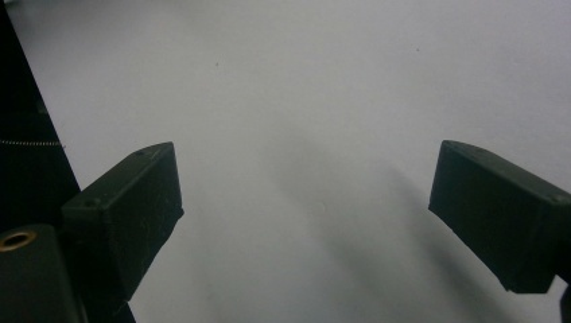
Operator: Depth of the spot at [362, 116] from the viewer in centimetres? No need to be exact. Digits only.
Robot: 14
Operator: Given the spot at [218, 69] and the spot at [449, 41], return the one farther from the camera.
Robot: spot at [218, 69]
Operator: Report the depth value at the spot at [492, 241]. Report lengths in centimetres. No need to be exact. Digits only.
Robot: 7
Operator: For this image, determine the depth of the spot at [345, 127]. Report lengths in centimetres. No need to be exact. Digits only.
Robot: 14
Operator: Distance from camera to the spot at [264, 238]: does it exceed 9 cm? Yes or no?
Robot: Yes.
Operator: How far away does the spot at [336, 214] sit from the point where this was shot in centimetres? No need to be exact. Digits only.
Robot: 12
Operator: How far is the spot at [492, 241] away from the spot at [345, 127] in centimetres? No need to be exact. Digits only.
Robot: 8
